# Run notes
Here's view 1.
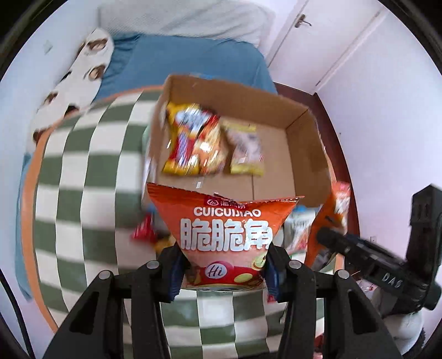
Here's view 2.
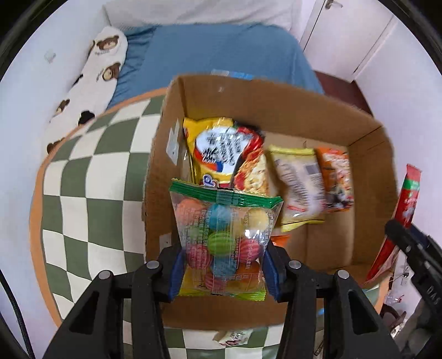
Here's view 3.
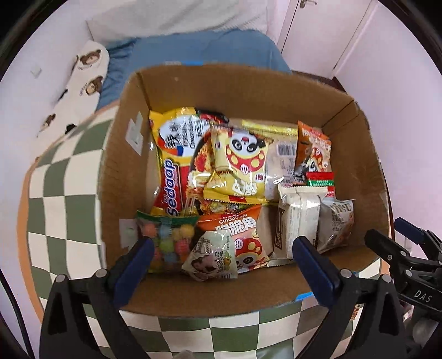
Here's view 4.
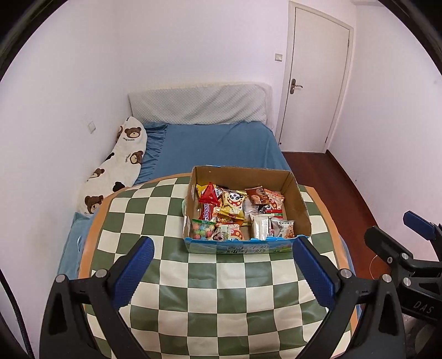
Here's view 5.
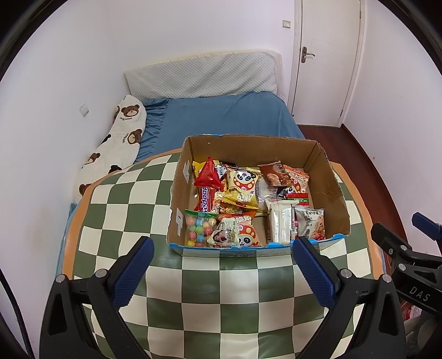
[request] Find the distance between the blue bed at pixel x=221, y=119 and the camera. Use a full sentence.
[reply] The distance between the lens and the blue bed at pixel x=221, y=119 is 122.6 cm.
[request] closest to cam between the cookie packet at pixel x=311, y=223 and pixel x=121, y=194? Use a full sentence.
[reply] Of the cookie packet at pixel x=311, y=223 and pixel x=121, y=194, the shallower in depth is the cookie packet at pixel x=311, y=223.
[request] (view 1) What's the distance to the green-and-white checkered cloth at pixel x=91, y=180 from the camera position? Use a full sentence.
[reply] The estimated depth of the green-and-white checkered cloth at pixel x=91, y=180 from the camera is 26.1 cm.
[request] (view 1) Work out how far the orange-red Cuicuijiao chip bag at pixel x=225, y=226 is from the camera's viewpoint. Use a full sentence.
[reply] The range from the camera to the orange-red Cuicuijiao chip bag at pixel x=225, y=226 is 8.2 cm.
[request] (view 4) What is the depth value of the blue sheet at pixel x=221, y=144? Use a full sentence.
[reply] The distance from the camera to the blue sheet at pixel x=221, y=144 is 146.2 cm.
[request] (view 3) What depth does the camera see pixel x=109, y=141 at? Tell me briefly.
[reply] Along the camera's viewing axis, pixel x=109, y=141 is 13.2 cm out.
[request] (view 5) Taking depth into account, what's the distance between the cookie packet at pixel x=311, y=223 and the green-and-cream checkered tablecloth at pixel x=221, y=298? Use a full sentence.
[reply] The estimated distance from the green-and-cream checkered tablecloth at pixel x=221, y=298 to the cookie packet at pixel x=311, y=223 is 23.9 cm.
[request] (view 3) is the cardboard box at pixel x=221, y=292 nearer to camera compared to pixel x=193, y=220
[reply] Yes
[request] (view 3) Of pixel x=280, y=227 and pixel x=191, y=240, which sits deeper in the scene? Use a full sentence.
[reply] Depth comparison of pixel x=280, y=227 and pixel x=191, y=240: the farther is pixel x=280, y=227.
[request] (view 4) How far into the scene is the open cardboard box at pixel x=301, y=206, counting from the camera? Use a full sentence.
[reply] The open cardboard box at pixel x=301, y=206 lies at roughly 46.2 cm from the camera.
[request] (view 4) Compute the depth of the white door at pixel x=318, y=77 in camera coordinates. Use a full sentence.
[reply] The camera is separated from the white door at pixel x=318, y=77 by 140.8 cm.
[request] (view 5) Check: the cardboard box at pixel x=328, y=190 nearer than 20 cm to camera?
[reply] No
